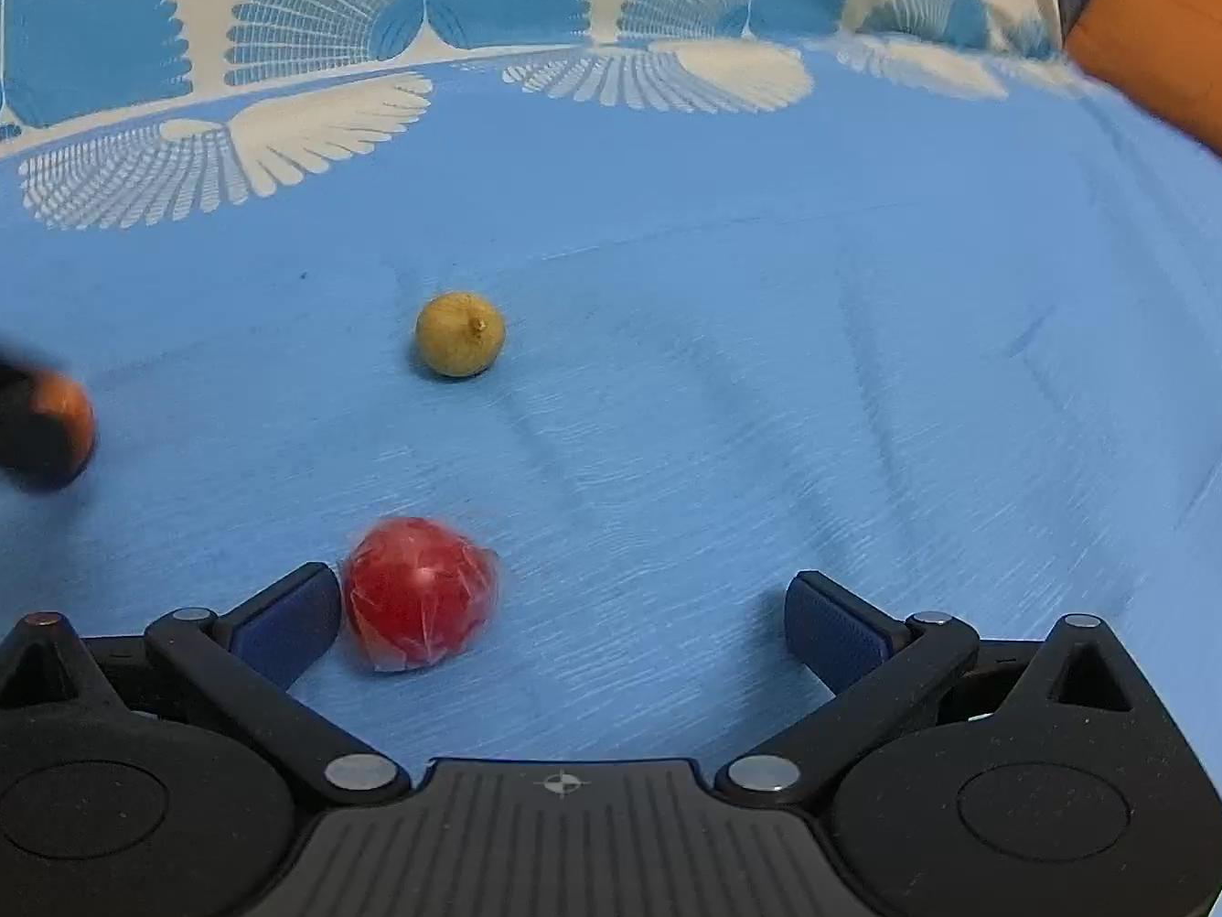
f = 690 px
Please work out how wide the red wrapped fruit located at x=422, y=592 is. (in cm) A rough figure will do. Answer in a sentence.
Measured across, the red wrapped fruit located at x=422, y=592 comes to 3 centimeters.
The red wrapped fruit located at x=422, y=592 is how far from the camera? (in cm) A rough figure will do. Answer in a sentence.
From the lens, the red wrapped fruit located at x=422, y=592 is about 12 centimeters away.
width of the yellow fruit located at x=461, y=333? (in cm) A rough figure will do. Answer in a sentence.
Measured across, the yellow fruit located at x=461, y=333 comes to 3 centimeters.
How far do you reckon the red wrapped fruit located at x=422, y=592 is from the yellow fruit located at x=461, y=333? (in cm) A rough figure will do. Answer in a sentence.
Taking depth into account, the red wrapped fruit located at x=422, y=592 and the yellow fruit located at x=461, y=333 are 9 centimeters apart.
